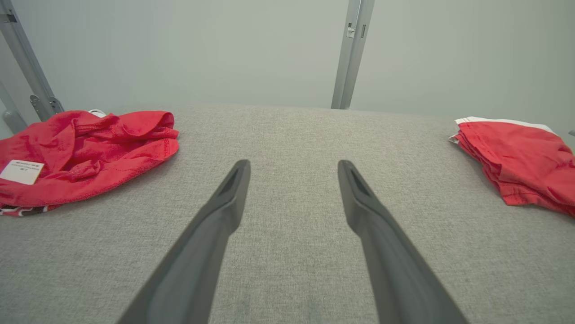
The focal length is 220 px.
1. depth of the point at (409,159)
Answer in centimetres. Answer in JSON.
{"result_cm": 29.6}
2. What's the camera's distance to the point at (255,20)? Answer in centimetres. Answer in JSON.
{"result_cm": 61.0}
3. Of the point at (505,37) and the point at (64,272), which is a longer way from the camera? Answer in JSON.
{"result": "point at (505,37)"}
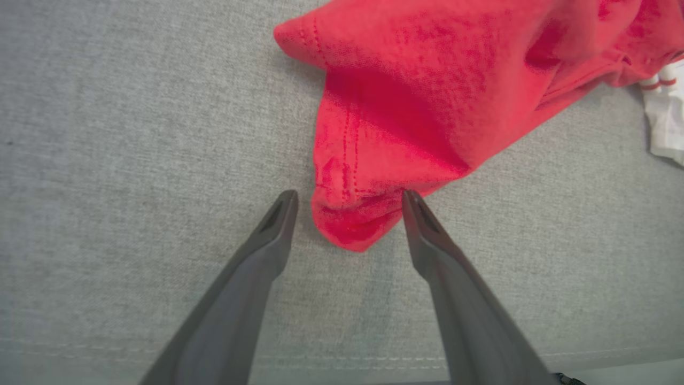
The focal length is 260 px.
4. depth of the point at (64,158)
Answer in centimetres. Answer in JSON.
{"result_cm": 9.0}
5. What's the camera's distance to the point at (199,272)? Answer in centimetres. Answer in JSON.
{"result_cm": 9.9}
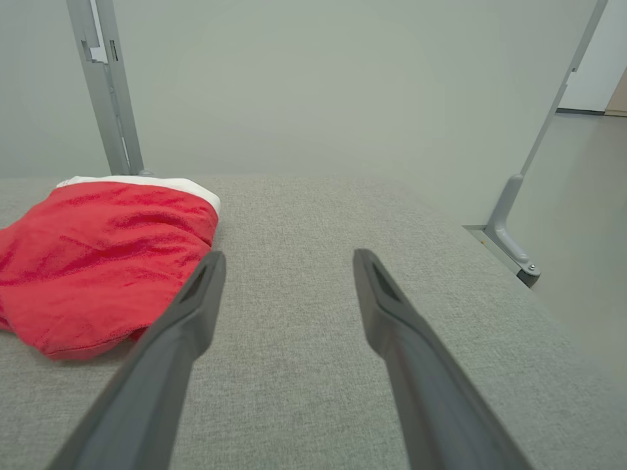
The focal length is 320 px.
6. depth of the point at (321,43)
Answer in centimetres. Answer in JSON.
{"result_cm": 62.8}
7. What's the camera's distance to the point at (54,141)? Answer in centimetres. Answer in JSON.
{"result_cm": 61.2}
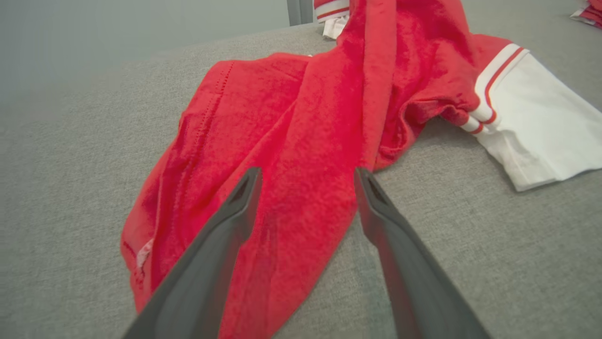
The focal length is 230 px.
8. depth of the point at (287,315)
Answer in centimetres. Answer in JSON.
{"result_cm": 11.0}
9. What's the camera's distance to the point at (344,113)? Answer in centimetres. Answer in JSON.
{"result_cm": 14.7}
